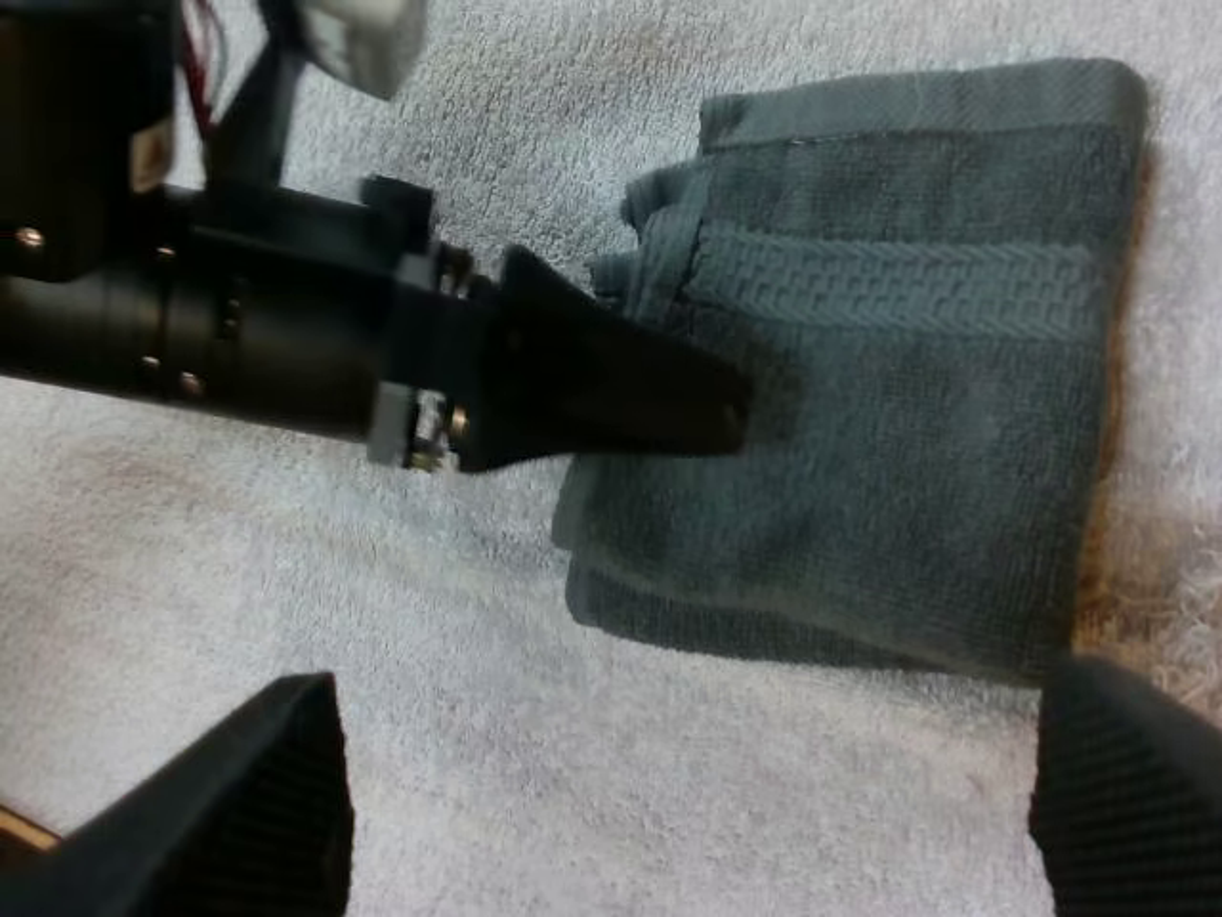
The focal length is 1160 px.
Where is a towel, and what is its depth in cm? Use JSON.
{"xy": [898, 383], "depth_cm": 31.7}
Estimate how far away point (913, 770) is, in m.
0.328
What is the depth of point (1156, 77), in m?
0.317
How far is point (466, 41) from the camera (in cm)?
43.4
